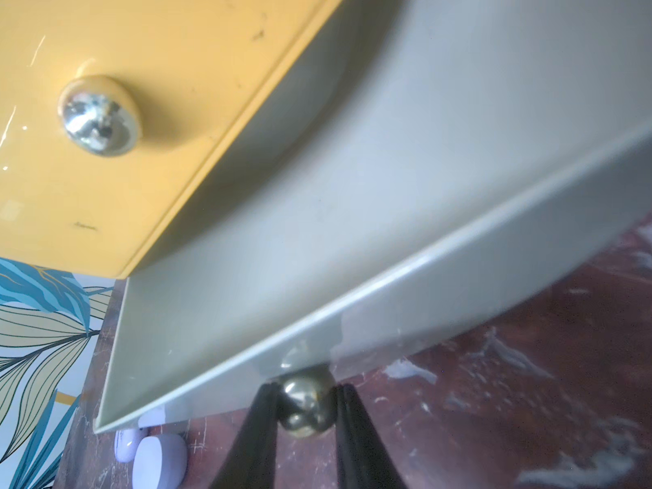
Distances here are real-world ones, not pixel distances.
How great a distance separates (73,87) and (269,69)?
0.060 metres

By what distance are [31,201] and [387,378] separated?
17.8 cm

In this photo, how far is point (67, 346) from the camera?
539 mm

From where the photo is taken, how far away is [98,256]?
0.138m

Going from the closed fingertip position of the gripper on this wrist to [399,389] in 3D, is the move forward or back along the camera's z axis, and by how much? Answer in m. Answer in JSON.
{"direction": "forward", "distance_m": 0.043}

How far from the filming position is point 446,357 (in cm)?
12.9

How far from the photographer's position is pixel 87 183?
105mm

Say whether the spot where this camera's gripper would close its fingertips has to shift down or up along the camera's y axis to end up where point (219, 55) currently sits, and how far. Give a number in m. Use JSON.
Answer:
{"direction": "up", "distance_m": 0.105}

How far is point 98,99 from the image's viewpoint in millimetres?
77

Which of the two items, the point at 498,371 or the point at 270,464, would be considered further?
the point at 498,371

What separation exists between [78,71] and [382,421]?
17.7cm

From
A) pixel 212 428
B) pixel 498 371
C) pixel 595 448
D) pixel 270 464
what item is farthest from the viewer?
pixel 212 428

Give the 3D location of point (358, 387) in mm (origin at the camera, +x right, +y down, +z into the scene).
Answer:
(17, 72, 151)

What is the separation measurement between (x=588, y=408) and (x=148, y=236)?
19.1cm

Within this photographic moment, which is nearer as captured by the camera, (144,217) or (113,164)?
(113,164)

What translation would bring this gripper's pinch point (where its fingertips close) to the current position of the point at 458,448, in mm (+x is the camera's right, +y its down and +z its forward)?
(61, 28, 22)

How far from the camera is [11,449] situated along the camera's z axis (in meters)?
0.465

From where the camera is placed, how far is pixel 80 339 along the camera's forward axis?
21.91 inches

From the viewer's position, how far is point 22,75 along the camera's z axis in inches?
2.95

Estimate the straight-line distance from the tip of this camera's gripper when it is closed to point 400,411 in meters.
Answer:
0.063

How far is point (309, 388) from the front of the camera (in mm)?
84

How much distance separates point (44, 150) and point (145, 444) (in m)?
0.252

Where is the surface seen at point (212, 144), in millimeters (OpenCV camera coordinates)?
(-46, -37, 106)

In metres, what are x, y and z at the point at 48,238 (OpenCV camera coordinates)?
(-0.134, -0.003, 0.122)

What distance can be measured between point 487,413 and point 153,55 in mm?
169

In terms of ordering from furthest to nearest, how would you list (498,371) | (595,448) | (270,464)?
(498,371)
(595,448)
(270,464)

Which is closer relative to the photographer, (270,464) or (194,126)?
(270,464)
